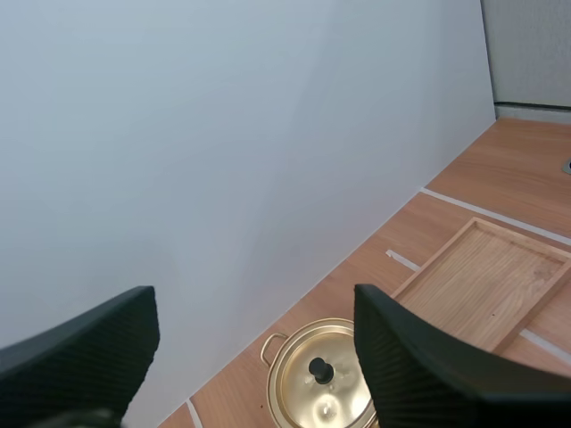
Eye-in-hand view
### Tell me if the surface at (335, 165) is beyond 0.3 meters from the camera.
Yes.

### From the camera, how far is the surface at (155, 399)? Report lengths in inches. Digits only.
23

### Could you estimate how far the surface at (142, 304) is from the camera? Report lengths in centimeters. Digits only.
11

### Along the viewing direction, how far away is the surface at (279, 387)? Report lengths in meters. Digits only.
0.48

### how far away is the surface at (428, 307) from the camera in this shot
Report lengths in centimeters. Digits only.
53

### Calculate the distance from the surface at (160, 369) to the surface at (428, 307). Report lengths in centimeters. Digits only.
44

